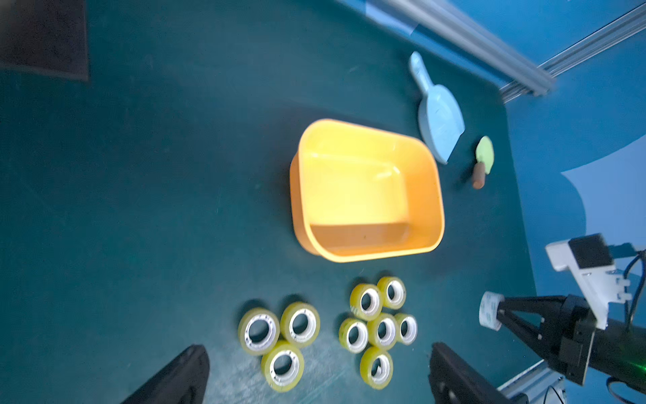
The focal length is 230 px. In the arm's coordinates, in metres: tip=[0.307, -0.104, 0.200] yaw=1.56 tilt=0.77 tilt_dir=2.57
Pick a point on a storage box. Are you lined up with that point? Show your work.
Storage box: at (357, 234)
Going straight down, the gripper lands at: (243, 284)
Gap right in the image ≈ 0.162 m
Gap up in the image ≈ 0.060 m
Image right, in the arm's axes = (cos(yaw), sin(yaw)) = (cos(1.56), sin(1.56)) = (0.011, 1.000)
Image up, in the arm's axes = (-sin(yaw), cos(yaw)) = (-1.000, 0.011)
Move = gap right × image right + gap up × image up = 0.162 × (0.011, 1.000) + 0.060 × (-1.000, 0.011) = (-0.058, 0.163) m
New position = tip + move = (0.307, -0.104) + (-0.058, 0.163) = (0.249, 0.059) m
Distance to move = √((-0.058)² + 0.163²) = 0.173 m
Lined up (within 0.02 m)? 0.173 ≥ 0.02, so no
